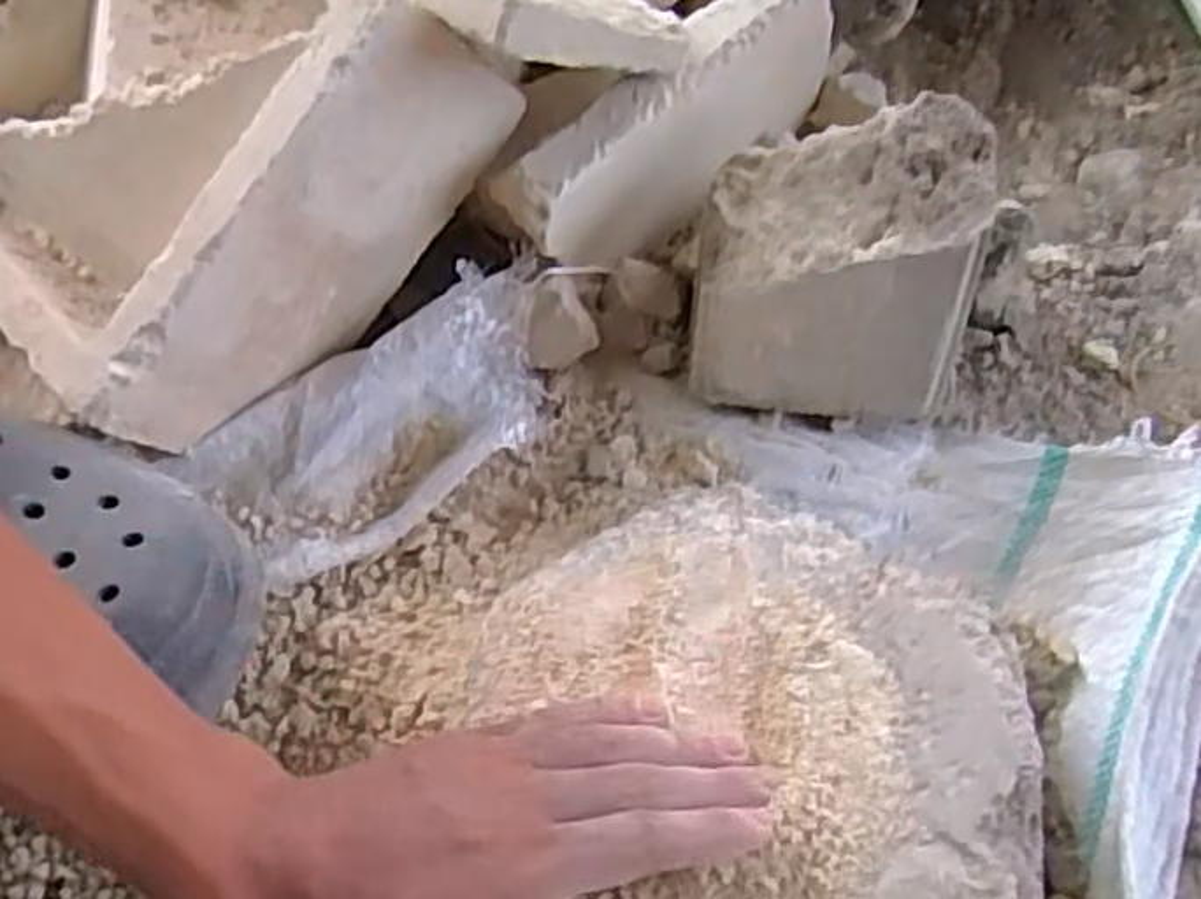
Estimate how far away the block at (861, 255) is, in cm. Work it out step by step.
Opposite edges: (921, 92), (921, 417)
Actual size ≈ 13.5 cm
Size in the image = 417 - 92 = 325 px
Focal length ≈ 1210 px
Distance = focal length · actual size / size in the image = 1210 · 13.5 / 325 = 50.3 cm
